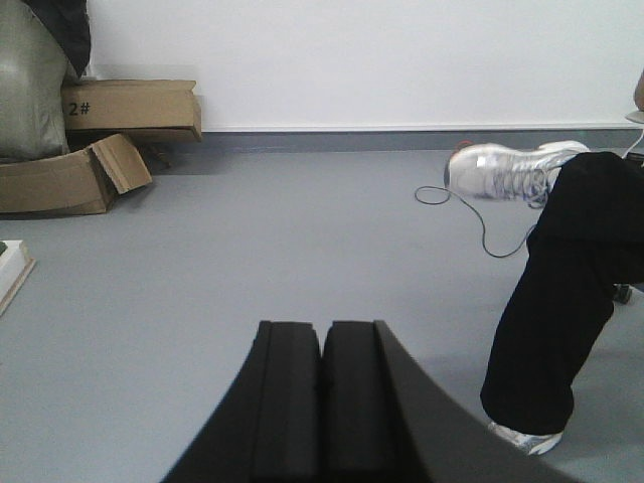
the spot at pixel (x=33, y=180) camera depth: 5.7 feet
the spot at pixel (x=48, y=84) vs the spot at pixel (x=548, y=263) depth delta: 2.9 feet
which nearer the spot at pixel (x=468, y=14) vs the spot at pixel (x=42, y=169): the spot at pixel (x=42, y=169)
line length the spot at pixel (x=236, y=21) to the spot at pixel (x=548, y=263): 5.5 feet
